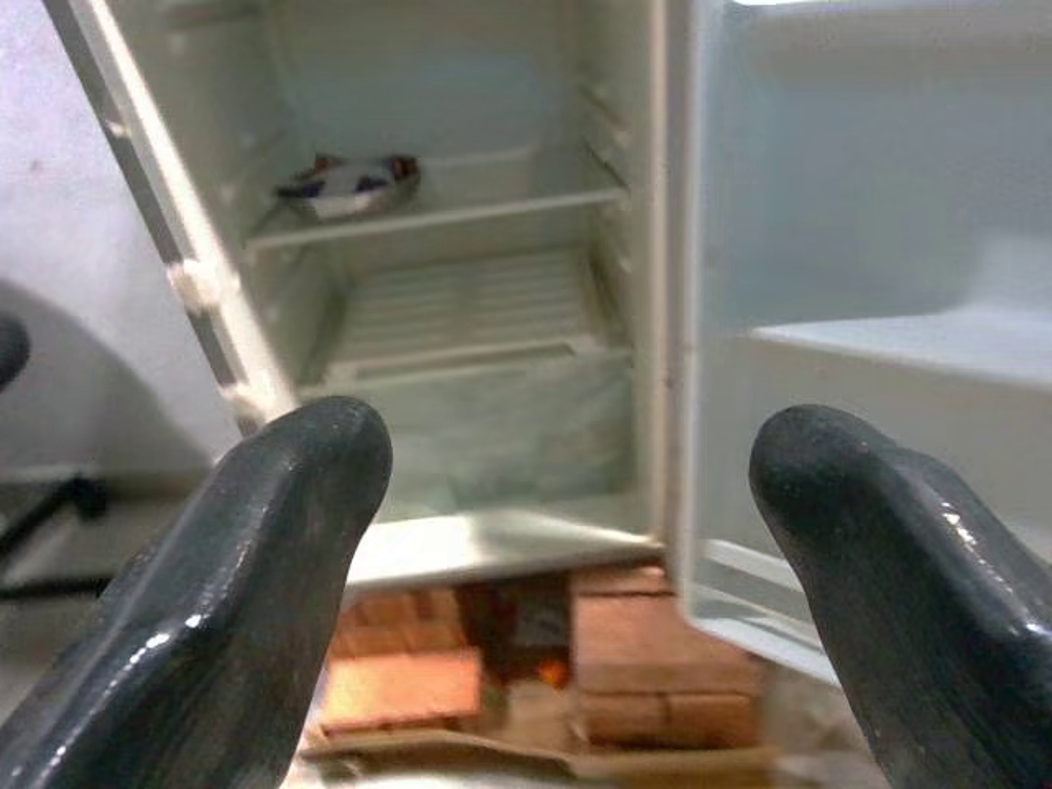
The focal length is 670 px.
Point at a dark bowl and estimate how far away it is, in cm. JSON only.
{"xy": [349, 181], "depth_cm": 66.5}
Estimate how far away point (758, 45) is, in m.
0.365
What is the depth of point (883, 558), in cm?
7.3
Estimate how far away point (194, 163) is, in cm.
56.5
